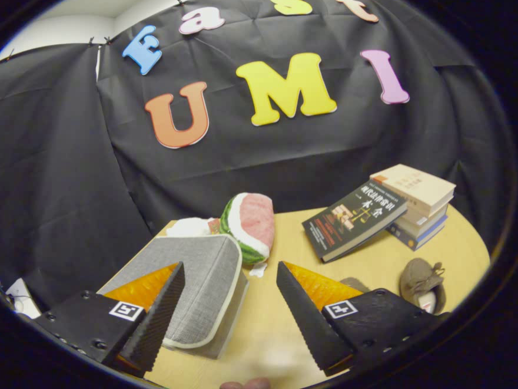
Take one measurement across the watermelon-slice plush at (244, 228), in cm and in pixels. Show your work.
Actual size ≈ 14.0 cm
Opposite edges: (220, 228), (274, 228)
Size in the image = 274 − 220 = 54 px
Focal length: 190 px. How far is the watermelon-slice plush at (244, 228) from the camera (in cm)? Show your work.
Depth = focal length × actual size / size in the image = 190 × 14.0 / 54 = 49.3 cm
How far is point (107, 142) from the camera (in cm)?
85.7
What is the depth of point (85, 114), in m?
0.733
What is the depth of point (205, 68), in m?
0.695
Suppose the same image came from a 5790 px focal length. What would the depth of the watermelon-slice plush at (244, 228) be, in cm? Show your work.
Depth = focal length × actual size / size in the image = 5790 × 14.0 / 54 = 1501.1 cm
